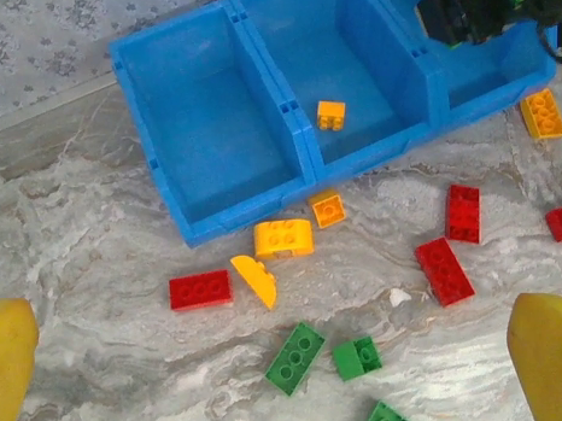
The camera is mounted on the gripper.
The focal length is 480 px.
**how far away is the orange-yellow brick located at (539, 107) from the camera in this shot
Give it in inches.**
22.0 inches.

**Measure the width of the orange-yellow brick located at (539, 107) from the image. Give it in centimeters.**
4.0 centimeters.

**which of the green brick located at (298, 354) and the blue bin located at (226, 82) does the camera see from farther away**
The blue bin.

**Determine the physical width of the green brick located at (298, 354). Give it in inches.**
1.3 inches.

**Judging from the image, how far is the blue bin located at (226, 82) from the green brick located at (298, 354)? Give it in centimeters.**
34.7 centimeters.

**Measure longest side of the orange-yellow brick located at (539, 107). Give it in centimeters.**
5.6 centimeters.

